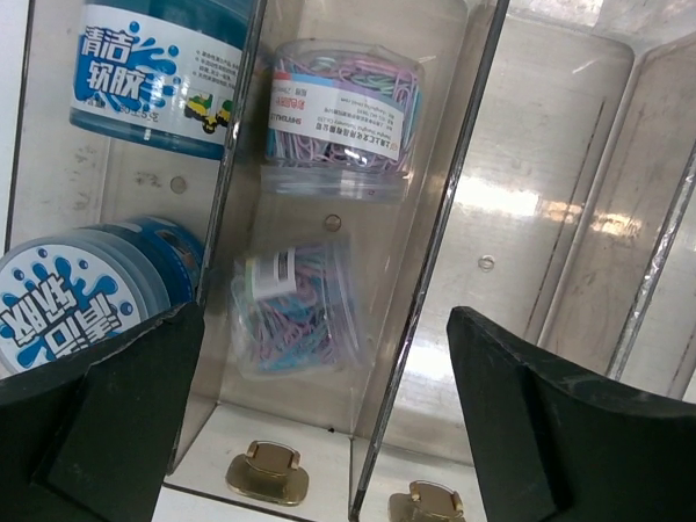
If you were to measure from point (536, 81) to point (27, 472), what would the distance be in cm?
22.6

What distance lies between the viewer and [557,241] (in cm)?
22.1

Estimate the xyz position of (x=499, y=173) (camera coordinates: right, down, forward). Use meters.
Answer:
(0.072, -0.041, 0.216)

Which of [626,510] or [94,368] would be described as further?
[94,368]

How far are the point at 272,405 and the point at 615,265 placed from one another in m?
0.181

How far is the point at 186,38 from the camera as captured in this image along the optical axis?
0.153m

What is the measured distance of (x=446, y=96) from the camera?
21.2 cm

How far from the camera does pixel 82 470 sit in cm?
8.3

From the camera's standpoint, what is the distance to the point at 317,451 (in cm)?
22.5

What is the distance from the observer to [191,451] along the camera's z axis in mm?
200

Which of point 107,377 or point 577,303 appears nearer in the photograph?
point 107,377

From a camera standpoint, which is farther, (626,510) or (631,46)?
(631,46)

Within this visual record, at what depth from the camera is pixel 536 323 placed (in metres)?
0.229

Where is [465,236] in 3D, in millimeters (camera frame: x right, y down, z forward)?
(57, -12, 222)

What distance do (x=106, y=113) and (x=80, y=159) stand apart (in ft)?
0.204

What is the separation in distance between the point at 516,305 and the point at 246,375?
0.442ft

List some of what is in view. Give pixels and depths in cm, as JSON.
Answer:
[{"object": "blue tub", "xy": [162, 69], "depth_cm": 15.3}]

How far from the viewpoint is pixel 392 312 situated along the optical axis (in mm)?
232
